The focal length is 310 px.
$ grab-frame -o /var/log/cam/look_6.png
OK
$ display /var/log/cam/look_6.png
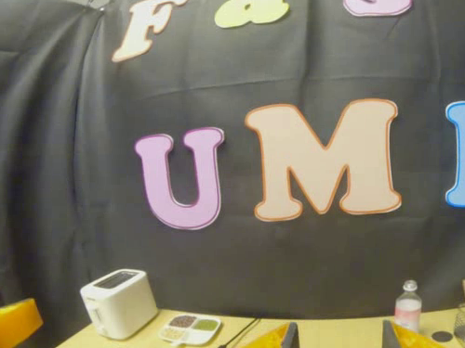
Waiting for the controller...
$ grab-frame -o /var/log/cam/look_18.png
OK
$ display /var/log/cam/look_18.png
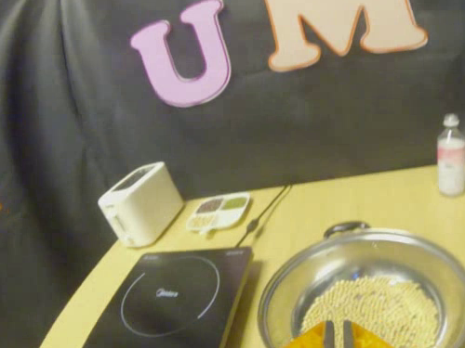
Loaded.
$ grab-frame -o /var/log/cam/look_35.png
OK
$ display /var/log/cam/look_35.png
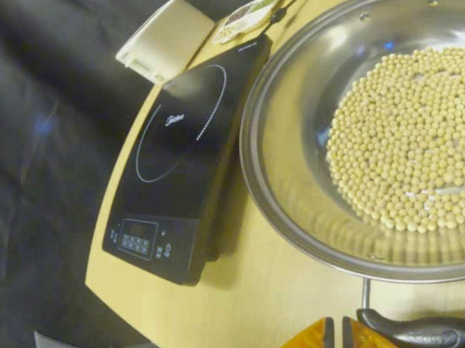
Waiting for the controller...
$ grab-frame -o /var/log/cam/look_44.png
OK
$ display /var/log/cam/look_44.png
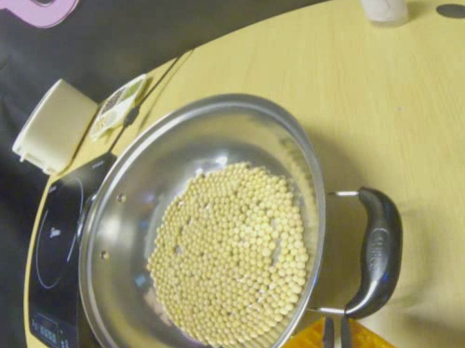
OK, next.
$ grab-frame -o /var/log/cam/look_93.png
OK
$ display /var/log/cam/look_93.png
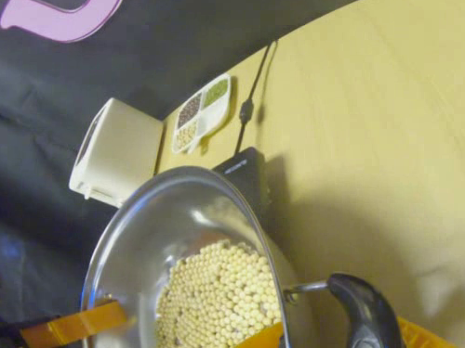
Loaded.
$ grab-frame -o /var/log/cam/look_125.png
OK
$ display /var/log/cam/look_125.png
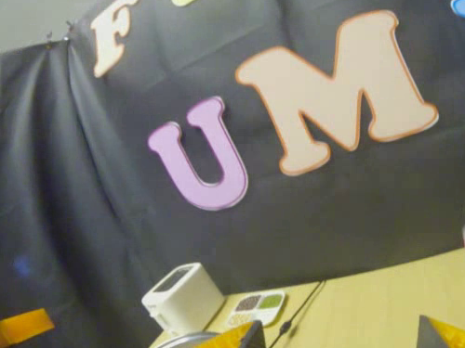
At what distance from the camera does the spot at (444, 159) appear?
Roughly 500 mm.
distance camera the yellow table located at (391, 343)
Roughly 385 mm.
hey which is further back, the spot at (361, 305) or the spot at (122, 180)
The spot at (122, 180).
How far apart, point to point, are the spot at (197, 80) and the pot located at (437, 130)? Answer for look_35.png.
Roughly 347 mm.
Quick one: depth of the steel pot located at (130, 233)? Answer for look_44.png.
Roughly 325 mm.
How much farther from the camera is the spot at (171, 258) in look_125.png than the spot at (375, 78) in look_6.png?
292 mm.
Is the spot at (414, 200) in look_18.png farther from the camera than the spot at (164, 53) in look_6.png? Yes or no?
No.
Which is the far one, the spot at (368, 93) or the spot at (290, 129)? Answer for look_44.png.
The spot at (368, 93).
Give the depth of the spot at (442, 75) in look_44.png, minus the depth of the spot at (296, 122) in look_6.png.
-471 mm.
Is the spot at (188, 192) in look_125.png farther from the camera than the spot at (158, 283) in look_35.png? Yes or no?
Yes.
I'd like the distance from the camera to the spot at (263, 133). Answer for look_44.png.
Roughly 248 mm.
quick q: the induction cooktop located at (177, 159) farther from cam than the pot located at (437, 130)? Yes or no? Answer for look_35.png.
Yes.
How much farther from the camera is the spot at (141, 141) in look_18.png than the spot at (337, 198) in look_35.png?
650 mm.
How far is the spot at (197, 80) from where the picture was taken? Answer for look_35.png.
Roughly 432 mm.
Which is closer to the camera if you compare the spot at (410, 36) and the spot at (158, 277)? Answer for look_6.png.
The spot at (410, 36).
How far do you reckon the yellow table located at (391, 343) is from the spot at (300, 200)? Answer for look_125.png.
Roughly 407 mm.
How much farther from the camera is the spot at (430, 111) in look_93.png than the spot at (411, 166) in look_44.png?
55 mm.
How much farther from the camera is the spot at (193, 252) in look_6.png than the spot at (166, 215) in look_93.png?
555 mm.
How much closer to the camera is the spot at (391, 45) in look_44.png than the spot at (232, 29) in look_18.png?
351 mm.
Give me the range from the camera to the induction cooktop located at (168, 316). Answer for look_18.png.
Roughly 402 mm.
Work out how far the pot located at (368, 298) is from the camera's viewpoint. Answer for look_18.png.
Roughly 325 mm.
